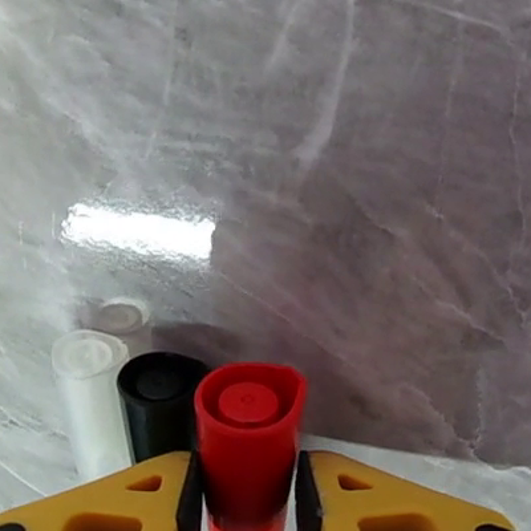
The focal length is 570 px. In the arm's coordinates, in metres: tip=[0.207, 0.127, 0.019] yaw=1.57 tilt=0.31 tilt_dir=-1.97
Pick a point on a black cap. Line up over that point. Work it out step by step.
Black cap: pixel (159, 401)
Where the gripper would land: (258, 472)
Gap right in the image ≈ -0.018 m
Gap up in the image ≈ 0.012 m
Image right, in the arm's axes = (cos(yaw), sin(yaw)) = (cos(1.57), sin(1.57)) = (0.001, 1.000)
Image up, in the arm's axes = (-sin(yaw), cos(yaw)) = (-1.000, 0.001)
Move = gap right × image right + gap up × image up = -0.018 × (0.001, 1.000) + 0.012 × (-1.000, 0.001) = (-0.012, -0.018) m
New position = tip + move = (0.207, 0.127) + (-0.012, -0.018) = (0.195, 0.109) m
Distance to move = √((-0.012)² + (-0.018)²) = 0.022 m
Lined up before moving (within 0.02 m)? 0.022 ≥ 0.02, so no
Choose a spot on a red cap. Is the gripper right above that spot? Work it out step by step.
Red cap: pixel (248, 433)
Where the gripper would land: (258, 472)
Gap right in the image ≈ 0.000 m
Gap up in the image ≈ 0.017 m
Image right, in the arm's axes = (cos(yaw), sin(yaw)) = (cos(1.57), sin(1.57)) = (0.001, 1.000)
Image up, in the arm's axes = (-sin(yaw), cos(yaw)) = (-1.000, 0.001)
Move = gap right × image right + gap up × image up = 0.000 × (0.001, 1.000) + 0.017 × (-1.000, 0.001) = (-0.017, 0.000) m
New position = tip + move = (0.207, 0.127) + (-0.017, 0.000) = (0.190, 0.127) m
Distance to move = √((-0.017)² + 0.000²) = 0.017 m
Lined up (within 0.02 m)? 0.017 < 0.02, so yes
